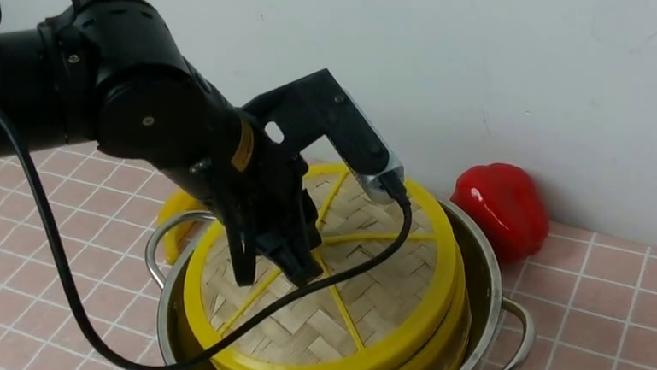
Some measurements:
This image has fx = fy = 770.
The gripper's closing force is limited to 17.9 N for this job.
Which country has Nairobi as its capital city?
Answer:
Nairobi is the capital city of Kenya.
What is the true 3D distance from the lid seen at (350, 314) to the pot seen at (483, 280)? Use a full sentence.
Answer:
Between the lid seen at (350, 314) and the pot seen at (483, 280), the distance is 12.0 centimetres.
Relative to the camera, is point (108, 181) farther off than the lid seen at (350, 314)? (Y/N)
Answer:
Y.
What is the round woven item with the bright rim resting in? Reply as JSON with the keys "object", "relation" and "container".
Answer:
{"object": "round woven item", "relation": "in", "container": "metal pot"}
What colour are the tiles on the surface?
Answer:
The tiles are pinkish with pale grout lines.
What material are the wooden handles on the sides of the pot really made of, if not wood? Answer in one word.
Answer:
Metal
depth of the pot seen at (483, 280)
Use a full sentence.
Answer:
In camera coordinates, the pot seen at (483, 280) has a depth of 61.8 centimetres.
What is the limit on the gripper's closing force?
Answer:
The gripper's closing force is limited to 17.9 N.
